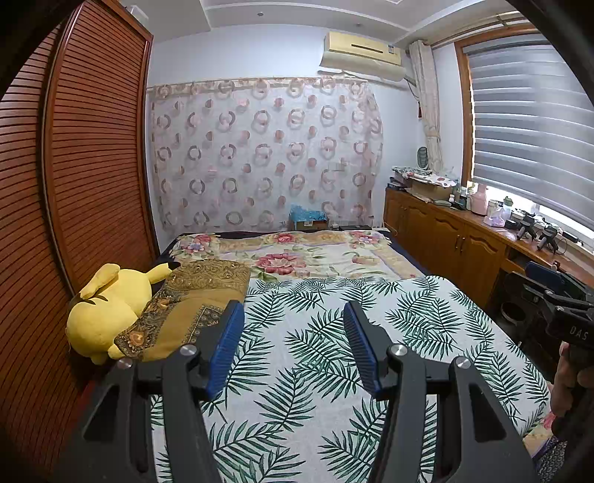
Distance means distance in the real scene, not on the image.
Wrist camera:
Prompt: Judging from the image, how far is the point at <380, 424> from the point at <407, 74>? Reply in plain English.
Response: My estimate is 2.78 metres.

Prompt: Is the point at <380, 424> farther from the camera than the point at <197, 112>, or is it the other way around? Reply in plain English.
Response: It would be the point at <197, 112>.

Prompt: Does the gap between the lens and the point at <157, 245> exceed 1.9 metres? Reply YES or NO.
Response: NO.

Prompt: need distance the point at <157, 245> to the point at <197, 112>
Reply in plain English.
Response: About 1.30 metres.

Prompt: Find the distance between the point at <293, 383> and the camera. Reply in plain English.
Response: I'd say 0.29 metres.

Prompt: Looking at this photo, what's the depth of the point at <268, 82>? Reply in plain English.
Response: The camera is 1.68 metres from the point at <268, 82>.

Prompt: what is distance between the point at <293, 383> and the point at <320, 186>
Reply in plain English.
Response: About 2.03 metres.

